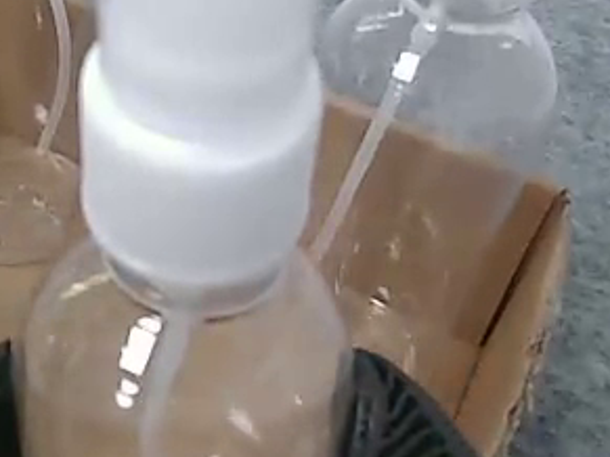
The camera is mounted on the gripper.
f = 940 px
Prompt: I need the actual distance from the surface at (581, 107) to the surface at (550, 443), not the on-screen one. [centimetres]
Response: around 12.2 cm

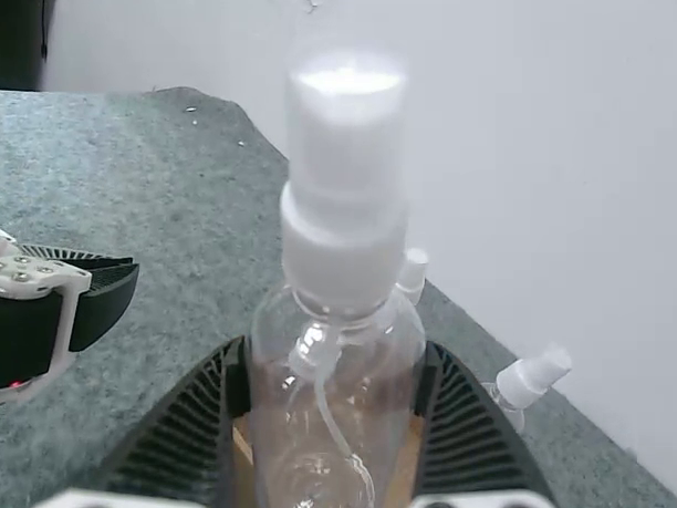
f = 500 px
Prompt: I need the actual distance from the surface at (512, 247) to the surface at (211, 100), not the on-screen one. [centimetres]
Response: around 45.3 cm

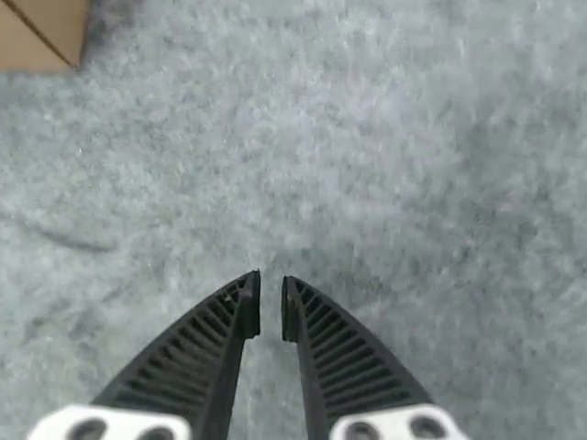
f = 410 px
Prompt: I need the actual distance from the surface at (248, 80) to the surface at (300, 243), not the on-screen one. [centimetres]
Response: around 7.5 cm

